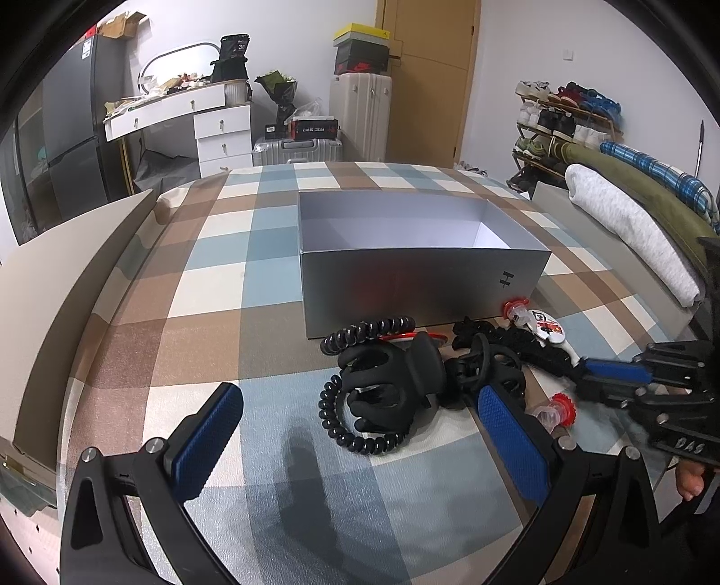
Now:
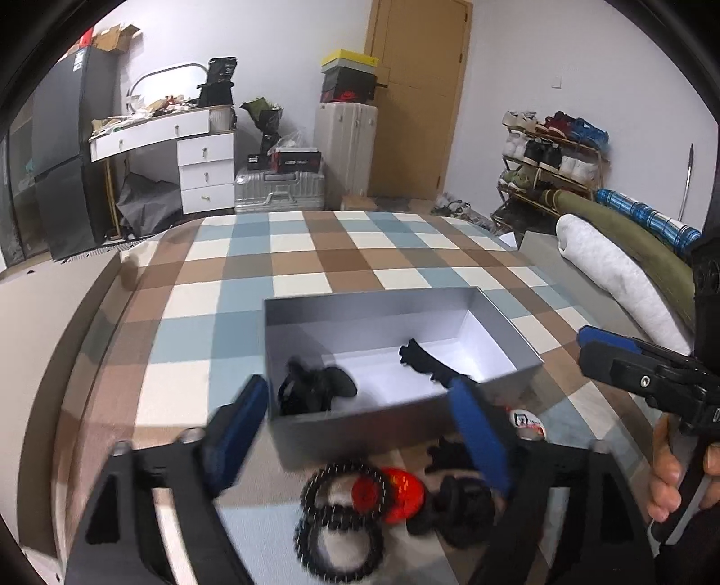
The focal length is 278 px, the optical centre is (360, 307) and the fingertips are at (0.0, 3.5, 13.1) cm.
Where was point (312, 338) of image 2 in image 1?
[343, 235]
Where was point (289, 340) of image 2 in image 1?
[322, 233]
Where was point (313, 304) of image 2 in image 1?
[345, 200]
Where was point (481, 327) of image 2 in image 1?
[495, 236]
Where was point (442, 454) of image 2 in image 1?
[468, 329]
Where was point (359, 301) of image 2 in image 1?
[386, 201]
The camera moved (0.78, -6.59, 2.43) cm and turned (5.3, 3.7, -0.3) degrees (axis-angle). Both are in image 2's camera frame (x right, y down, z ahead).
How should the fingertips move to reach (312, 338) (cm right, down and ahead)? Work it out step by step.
Match in image 1: (343, 235)
Lens distortion: small
Without the rotation = (343, 235) rotated by (-5.3, -3.7, 0.3) degrees = (326, 261)
Shift in y = 261 − 338 = -77 px
Pixels from centre = 261 − 307 = -46 px
Depth = (focal length × move down − pixels from centre × move ahead) ÷ shift = (278 × (-6.59) − (-46) × 2.43) ÷ (-77) = (-1832.02 − (-111.78)) ÷ (-77) = -1720.24 ÷ (-77) = 22.3 cm
Right of the camera = (x − centre x) × depth ÷ focal length = (312 − 360) × 22.3 ÷ 278 = -3.9 cm
Down from the camera = (y − centre y) × depth ÷ focal length = (338 − 307) × 22.3 ÷ 278 = 2.5 cm
Offset = (right, down, depth) − fingertips = (-3.9, 2.5, 22.3) − (0.0, 3.5, 13.1) = (-3.9, -1.0, 9.2) cm
Would closing now pinch that exact spot? no
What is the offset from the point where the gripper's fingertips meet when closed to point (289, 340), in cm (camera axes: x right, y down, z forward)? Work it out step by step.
Match in image 1: (322, 233)
Lens distortion: small
Without the rotation = (322, 233) rotated by (-5.3, -3.7, 0.3) degrees = (305, 259)
Shift in y = 259 − 340 = -81 px
Pixels from centre = 259 − 307 = -48 px
Depth = (focal length × move down − pixels from centre × move ahead) ÷ shift = (278 × (-6.59) − (-48) × 2.43) ÷ (-81) = (-1832.02 − (-116.64)) ÷ (-81) = -1715.38 ÷ (-81) = 21.2 cm
Right of the camera ≈ -5.6 cm
Down from the camera ≈ 2.5 cm
Offset = (right, down, depth) − fingertips = (-5.6, 2.5, 21.2) − (0.0, 3.5, 13.1) = (-5.6, -1.0, 8.1) cm
Would closing now pinch that exact spot? no
